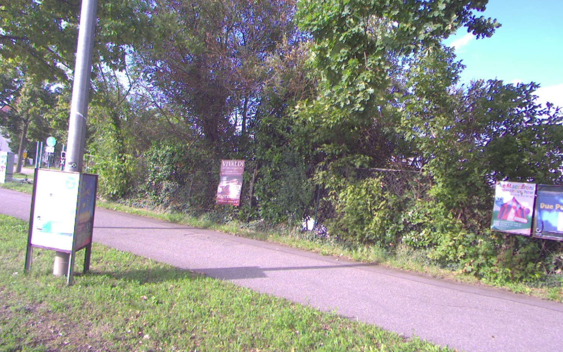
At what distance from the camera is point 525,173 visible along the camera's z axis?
6.79 meters

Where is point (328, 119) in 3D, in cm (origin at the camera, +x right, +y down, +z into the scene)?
(106, -122, 842)

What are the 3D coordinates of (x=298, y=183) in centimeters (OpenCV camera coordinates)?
(40, 18, 875)

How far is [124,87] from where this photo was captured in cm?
1282

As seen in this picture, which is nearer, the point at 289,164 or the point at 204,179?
the point at 289,164

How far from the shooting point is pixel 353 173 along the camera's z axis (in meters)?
7.97

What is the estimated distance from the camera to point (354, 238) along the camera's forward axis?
7.82m

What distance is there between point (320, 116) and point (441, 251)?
11.4 feet

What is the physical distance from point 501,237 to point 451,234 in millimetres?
940

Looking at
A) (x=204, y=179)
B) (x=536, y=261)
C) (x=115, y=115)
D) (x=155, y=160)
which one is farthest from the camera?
(x=115, y=115)

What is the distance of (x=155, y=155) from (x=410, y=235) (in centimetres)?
816

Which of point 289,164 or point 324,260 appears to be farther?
point 289,164

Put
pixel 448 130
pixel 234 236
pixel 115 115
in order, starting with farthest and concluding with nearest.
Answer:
1. pixel 115 115
2. pixel 234 236
3. pixel 448 130

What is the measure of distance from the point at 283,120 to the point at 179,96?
335cm

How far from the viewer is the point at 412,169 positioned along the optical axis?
8.13 m

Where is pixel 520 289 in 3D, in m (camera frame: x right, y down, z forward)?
(3.87, 1.75, 5.69)

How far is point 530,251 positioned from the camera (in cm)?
599

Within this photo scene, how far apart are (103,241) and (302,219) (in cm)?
429

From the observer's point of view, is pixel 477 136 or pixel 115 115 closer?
pixel 477 136

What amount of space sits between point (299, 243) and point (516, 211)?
4305 millimetres

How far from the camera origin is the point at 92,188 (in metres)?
4.80

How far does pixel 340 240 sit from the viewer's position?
791 cm

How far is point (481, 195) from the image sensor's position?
6536 millimetres
